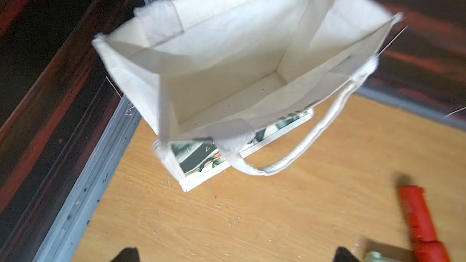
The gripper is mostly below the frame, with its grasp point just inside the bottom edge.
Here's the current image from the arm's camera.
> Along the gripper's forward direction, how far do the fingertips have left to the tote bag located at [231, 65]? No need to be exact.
31 centimeters
